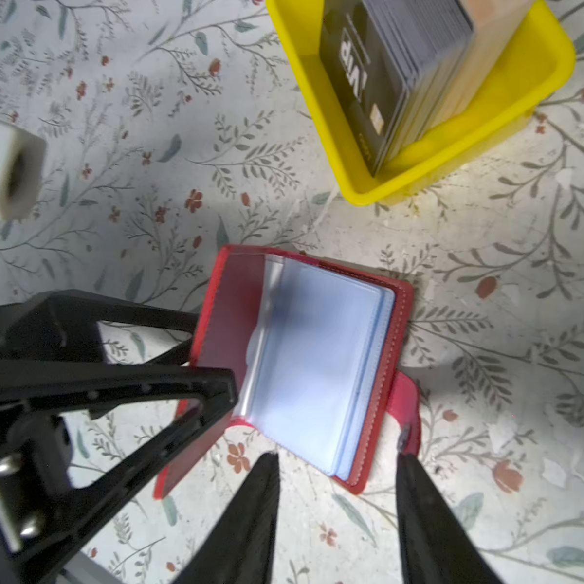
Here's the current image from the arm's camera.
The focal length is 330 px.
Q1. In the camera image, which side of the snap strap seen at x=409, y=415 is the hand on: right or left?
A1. left

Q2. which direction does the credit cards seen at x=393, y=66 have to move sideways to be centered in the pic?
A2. left

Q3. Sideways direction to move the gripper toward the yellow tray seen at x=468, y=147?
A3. right

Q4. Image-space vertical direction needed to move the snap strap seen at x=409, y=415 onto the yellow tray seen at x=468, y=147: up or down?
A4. up

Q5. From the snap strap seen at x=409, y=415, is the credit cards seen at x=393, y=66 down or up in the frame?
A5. up

